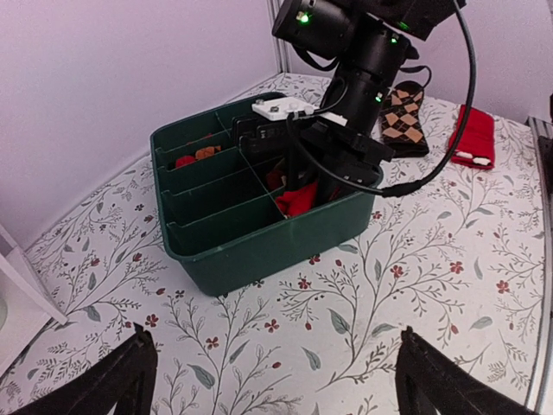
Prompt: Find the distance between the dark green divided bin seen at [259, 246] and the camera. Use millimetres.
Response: 272 millimetres

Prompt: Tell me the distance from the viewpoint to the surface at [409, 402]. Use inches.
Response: 3.0 inches

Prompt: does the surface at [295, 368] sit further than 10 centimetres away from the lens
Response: yes

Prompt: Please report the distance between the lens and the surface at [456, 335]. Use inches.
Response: 9.1 inches

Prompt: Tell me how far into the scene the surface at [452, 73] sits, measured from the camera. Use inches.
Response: 23.5 inches

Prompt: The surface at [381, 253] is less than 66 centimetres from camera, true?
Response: yes

